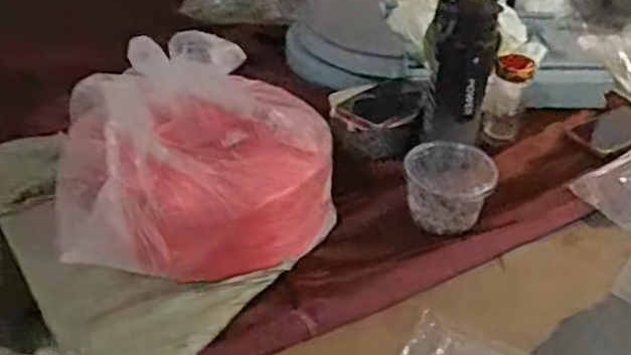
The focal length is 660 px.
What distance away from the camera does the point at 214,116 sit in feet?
2.417

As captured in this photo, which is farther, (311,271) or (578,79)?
(578,79)

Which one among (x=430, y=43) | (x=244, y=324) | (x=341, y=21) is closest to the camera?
(x=244, y=324)

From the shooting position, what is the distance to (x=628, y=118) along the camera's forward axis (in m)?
1.021

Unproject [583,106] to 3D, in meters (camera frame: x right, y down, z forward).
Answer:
(0.428, -0.114, 1.052)

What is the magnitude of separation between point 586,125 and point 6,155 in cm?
82.5

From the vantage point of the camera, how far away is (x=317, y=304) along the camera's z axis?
0.710m

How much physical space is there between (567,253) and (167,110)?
499 mm

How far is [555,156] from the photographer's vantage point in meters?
0.952

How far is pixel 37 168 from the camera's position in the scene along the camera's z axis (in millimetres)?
840

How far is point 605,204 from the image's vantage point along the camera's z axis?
33.73 inches

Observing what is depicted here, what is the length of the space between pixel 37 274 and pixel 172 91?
0.295m

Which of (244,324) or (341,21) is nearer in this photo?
(244,324)

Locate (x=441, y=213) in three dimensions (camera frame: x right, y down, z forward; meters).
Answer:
(0.155, 0.045, 0.817)

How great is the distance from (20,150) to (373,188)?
0.465 m

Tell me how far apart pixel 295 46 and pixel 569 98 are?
1.453 ft

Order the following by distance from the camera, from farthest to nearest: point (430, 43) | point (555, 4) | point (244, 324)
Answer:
point (555, 4), point (430, 43), point (244, 324)

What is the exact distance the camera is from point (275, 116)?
73.0 cm

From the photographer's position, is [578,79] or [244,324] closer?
[244,324]

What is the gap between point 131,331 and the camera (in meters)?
0.655

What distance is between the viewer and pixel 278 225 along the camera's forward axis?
705 mm

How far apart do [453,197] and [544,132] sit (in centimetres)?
24.6

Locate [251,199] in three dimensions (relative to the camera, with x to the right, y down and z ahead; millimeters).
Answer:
(-67, 23, 697)
